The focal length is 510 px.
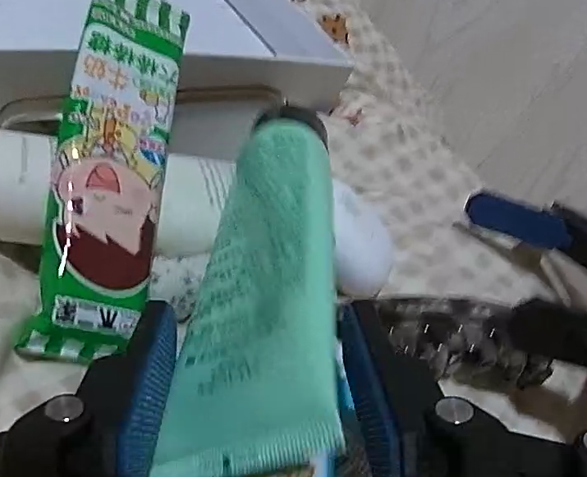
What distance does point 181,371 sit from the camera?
0.106 metres

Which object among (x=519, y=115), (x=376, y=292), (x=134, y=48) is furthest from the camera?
(x=519, y=115)

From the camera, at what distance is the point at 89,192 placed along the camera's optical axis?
13.1 cm

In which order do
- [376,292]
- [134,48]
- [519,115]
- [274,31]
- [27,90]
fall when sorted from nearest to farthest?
[134,48]
[27,90]
[376,292]
[274,31]
[519,115]

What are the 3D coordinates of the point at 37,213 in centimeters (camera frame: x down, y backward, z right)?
(-0.6, -13.3, -7.4)

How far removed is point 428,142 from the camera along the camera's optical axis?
0.321 m

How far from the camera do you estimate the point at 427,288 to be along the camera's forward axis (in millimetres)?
216

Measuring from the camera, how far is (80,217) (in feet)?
0.419

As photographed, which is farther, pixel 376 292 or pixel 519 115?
pixel 519 115

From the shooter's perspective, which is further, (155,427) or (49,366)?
(49,366)

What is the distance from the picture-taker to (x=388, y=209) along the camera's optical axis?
0.807ft

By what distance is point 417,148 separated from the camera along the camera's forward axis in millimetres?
313

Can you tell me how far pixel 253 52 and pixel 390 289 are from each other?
0.663 ft

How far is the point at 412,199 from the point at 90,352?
18.5 cm

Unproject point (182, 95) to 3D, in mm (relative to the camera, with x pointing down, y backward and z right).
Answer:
(-65, -221, -50)

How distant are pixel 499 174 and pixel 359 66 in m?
0.393

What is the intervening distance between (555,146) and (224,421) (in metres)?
0.658

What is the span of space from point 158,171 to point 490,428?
0.117 meters

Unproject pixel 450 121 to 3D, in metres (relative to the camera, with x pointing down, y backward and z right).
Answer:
(-0.169, -0.715, 0.236)

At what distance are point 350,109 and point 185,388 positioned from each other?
0.244m

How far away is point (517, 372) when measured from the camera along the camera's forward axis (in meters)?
0.163

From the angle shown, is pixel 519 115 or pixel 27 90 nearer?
pixel 27 90

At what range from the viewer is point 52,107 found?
18.6 centimetres
